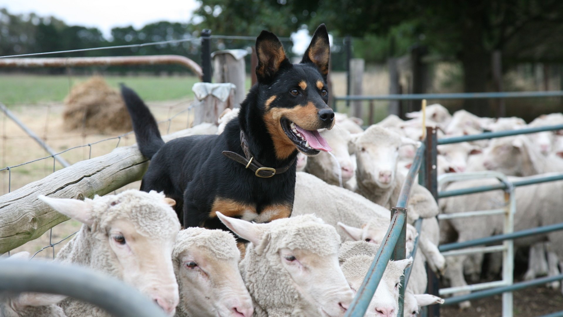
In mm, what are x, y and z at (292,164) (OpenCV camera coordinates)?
(72, 39, 3031)

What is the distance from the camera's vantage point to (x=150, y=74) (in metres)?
41.1

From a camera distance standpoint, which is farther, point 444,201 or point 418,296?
point 444,201

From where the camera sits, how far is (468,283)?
21.9ft

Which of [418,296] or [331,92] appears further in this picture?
[331,92]

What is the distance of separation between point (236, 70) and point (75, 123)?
11.1 m

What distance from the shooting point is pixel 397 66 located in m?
14.1

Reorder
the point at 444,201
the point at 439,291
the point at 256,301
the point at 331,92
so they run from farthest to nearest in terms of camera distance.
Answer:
the point at 331,92 → the point at 444,201 → the point at 439,291 → the point at 256,301

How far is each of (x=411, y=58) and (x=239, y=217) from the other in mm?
12552

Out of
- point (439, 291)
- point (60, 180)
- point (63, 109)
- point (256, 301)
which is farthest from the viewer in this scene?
point (63, 109)

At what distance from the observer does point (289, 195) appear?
2953 mm

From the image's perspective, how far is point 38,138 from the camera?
6.21 m

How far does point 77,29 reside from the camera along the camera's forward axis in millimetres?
53812

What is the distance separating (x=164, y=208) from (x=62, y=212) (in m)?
0.38

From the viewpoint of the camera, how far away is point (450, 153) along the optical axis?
6895 millimetres

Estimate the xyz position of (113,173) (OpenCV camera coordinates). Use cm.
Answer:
(-113, 10, 316)

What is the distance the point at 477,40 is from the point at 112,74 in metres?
32.8

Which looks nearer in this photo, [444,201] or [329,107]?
[329,107]

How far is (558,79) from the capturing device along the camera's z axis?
15.2 metres

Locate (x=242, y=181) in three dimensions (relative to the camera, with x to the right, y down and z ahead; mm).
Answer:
(-231, 139, 2809)

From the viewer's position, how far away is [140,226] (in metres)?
1.78

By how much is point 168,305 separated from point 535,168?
6.21 metres

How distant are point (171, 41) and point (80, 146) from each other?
138 cm
